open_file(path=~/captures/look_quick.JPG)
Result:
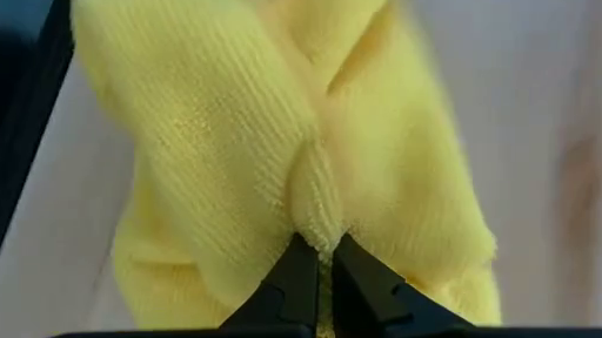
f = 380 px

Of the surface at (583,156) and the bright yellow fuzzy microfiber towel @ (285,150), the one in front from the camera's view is the bright yellow fuzzy microfiber towel @ (285,150).
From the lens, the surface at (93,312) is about 5.9 in away.
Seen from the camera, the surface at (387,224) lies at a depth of 4.4 in.
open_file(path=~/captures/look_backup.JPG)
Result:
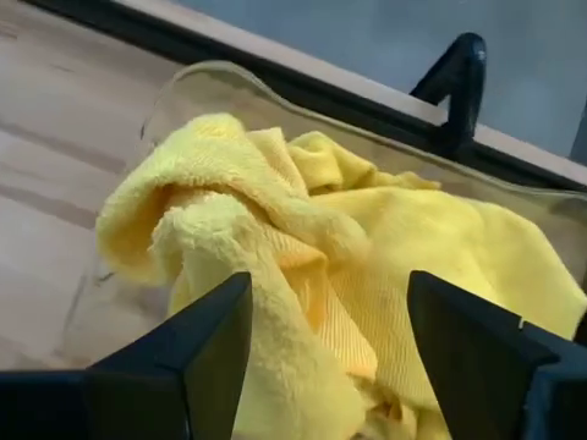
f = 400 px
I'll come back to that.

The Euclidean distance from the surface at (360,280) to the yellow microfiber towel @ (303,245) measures 1.7 in.
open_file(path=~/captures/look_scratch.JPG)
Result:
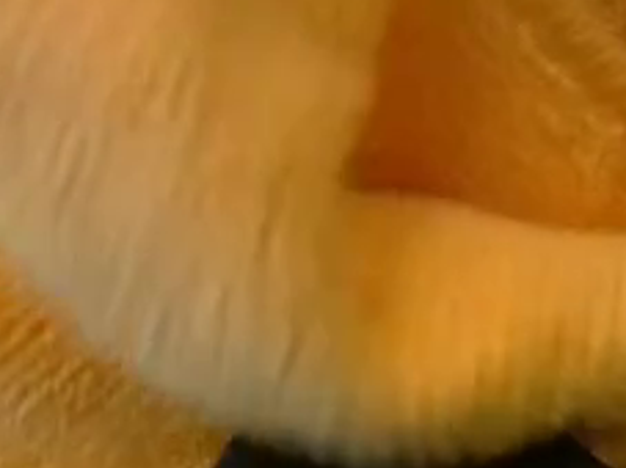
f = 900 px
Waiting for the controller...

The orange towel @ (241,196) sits 3.0 in from the camera.
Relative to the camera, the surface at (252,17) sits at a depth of 3.1 in.
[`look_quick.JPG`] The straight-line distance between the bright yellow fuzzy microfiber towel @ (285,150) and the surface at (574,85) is 5.0 in.
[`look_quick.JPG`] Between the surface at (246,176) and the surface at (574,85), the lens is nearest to the surface at (246,176).
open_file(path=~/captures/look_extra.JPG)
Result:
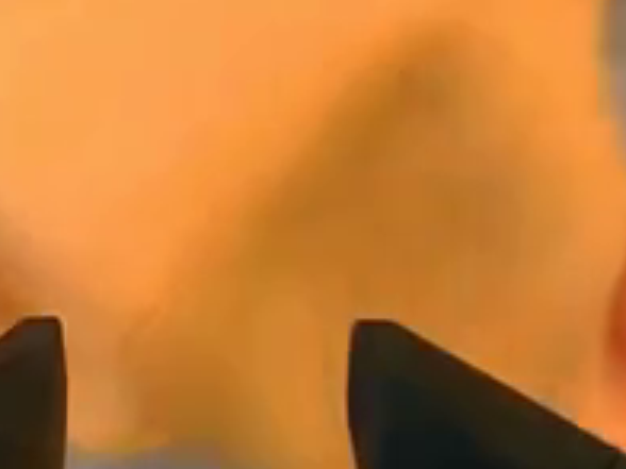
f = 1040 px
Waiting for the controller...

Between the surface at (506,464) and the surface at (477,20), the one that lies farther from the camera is the surface at (477,20).
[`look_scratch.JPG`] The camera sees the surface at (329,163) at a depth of 3.2 in.
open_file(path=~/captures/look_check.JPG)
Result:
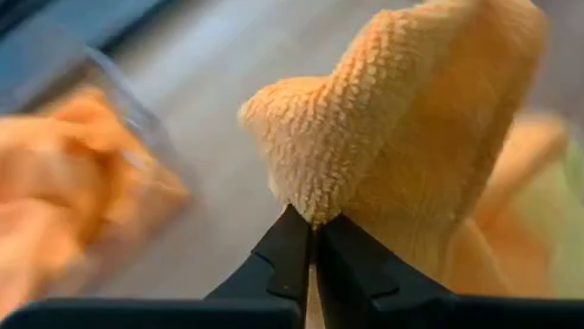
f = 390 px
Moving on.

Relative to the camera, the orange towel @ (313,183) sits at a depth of 3.9 in.
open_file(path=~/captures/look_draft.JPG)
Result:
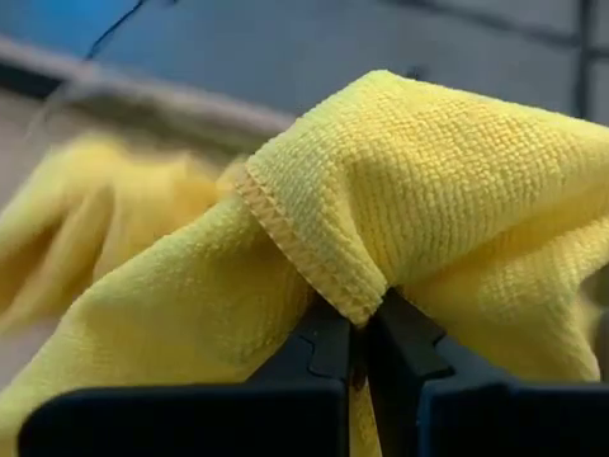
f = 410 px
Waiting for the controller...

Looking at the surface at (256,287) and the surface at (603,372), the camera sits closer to the surface at (256,287).
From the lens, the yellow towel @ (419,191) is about 3.5 in away.
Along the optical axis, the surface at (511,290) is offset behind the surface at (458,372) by 1.3 in.
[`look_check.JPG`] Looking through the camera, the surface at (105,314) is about 1.4 in away.
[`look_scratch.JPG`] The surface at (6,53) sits 3.1 in from the camera.
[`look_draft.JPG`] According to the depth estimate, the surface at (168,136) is 11.5 in from the camera.
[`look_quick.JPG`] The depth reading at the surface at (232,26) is 4.1 in.
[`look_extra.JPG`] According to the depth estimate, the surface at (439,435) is 3.3 in from the camera.
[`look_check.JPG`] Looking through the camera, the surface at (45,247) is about 11.4 in away.
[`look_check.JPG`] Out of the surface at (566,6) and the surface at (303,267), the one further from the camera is the surface at (566,6).
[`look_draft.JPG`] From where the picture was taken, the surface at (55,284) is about 6.9 in away.
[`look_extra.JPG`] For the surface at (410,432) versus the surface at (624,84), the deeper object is the surface at (624,84).
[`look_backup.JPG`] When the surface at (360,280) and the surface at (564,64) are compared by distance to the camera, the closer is the surface at (360,280).
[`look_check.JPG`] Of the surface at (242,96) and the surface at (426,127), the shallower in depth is the surface at (426,127).
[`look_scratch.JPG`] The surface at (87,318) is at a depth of 3.2 in.
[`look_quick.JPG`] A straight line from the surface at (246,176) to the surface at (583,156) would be 5.0 in long.
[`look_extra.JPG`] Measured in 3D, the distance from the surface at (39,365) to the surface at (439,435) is 1.4 in.
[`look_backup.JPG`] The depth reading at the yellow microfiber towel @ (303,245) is 7.4 in.
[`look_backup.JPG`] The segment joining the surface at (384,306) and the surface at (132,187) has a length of 5.4 in.
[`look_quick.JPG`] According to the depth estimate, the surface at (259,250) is 4.1 in from the camera.
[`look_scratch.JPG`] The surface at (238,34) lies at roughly 3.1 in from the camera.
